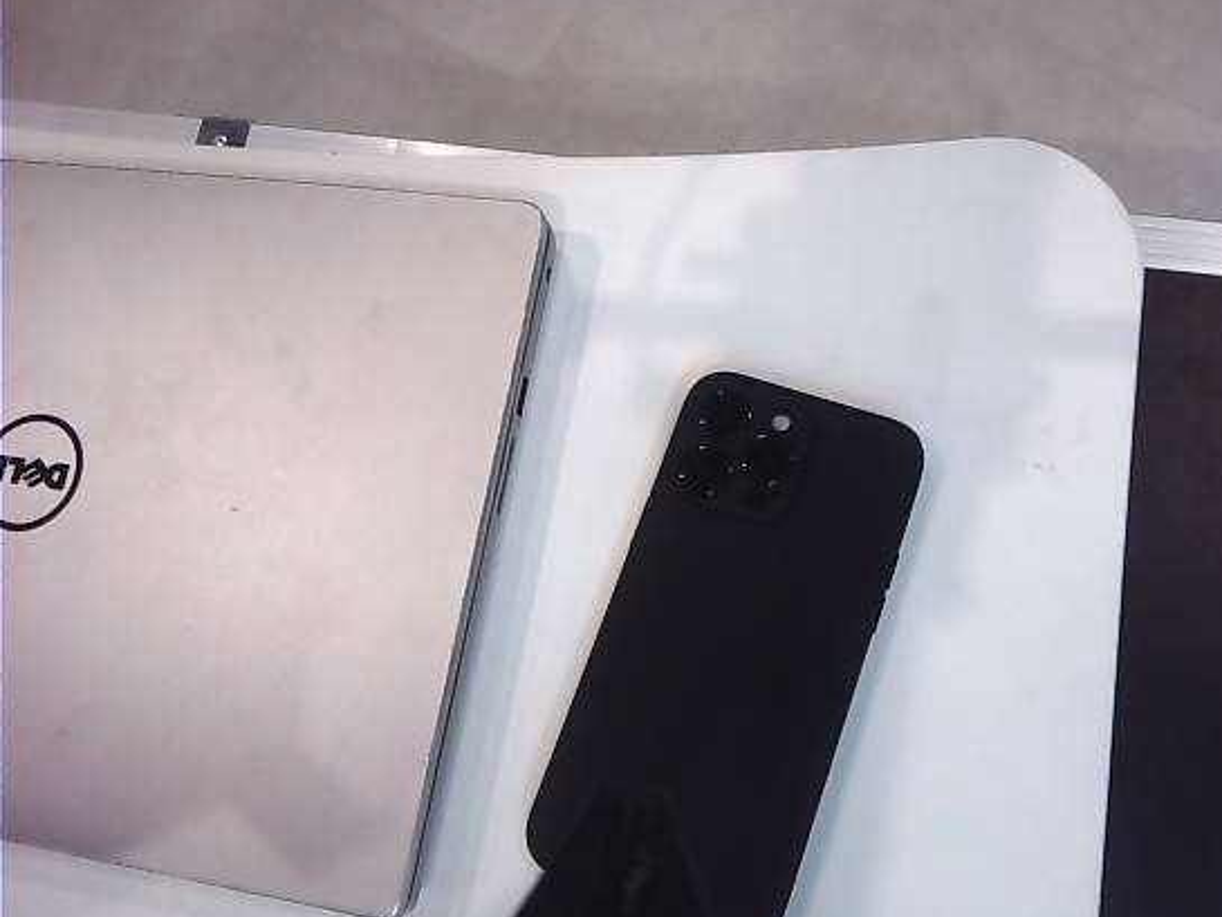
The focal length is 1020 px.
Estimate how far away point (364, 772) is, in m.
0.305
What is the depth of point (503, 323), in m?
0.335
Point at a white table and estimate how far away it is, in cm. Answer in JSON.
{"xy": [987, 348], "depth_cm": 33.0}
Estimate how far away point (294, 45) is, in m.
1.236
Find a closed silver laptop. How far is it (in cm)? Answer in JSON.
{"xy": [250, 530], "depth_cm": 32.9}
